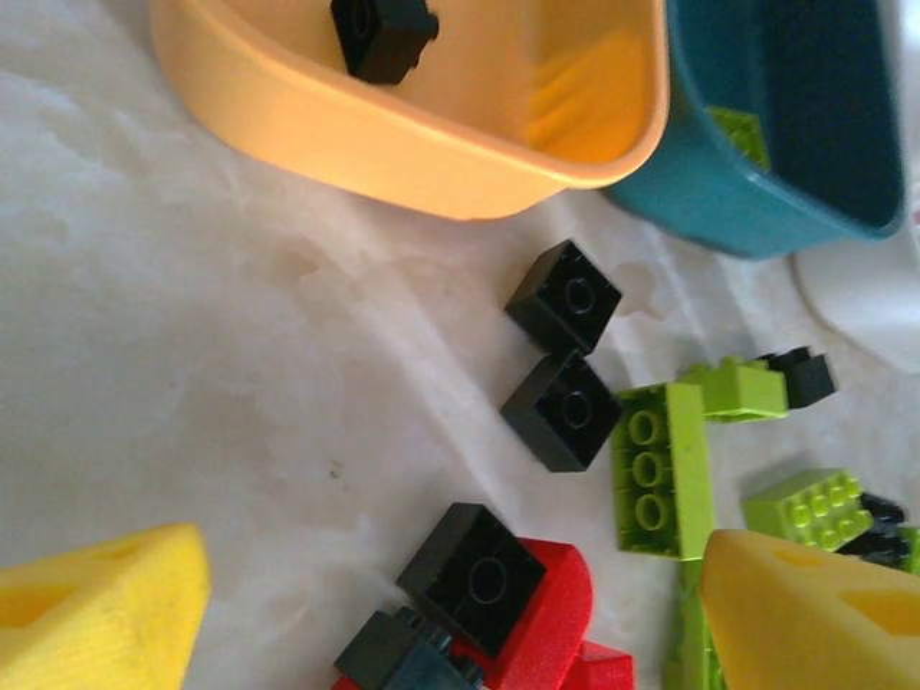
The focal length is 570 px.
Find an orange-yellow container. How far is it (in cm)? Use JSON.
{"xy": [535, 99], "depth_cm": 23.8}
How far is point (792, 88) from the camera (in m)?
0.323
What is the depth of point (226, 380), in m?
0.165
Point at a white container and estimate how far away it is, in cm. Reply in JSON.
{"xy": [860, 286], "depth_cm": 29.1}
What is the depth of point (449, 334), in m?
0.206
